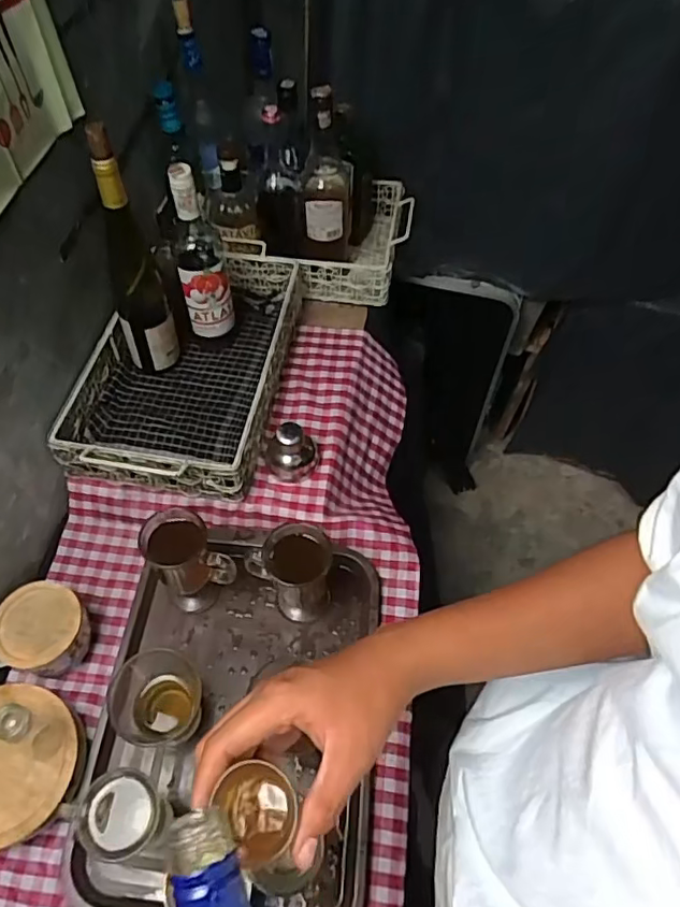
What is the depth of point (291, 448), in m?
0.761
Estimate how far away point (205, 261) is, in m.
0.818
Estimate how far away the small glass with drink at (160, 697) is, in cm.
65.2
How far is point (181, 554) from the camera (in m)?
0.665
